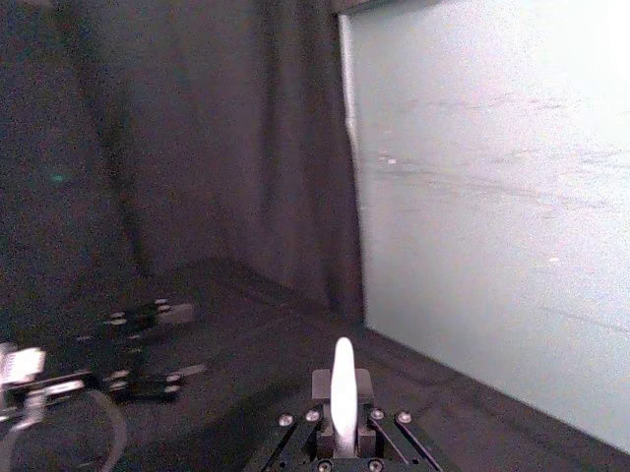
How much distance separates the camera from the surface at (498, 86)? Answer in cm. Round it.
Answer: 61 cm.
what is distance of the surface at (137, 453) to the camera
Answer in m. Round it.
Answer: 0.38 m.
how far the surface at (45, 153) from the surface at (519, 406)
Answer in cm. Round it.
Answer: 78 cm.
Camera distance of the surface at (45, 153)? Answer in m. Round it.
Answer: 0.65 m.
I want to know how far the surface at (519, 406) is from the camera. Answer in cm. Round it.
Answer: 39 cm.
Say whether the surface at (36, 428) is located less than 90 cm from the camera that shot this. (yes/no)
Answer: Yes.
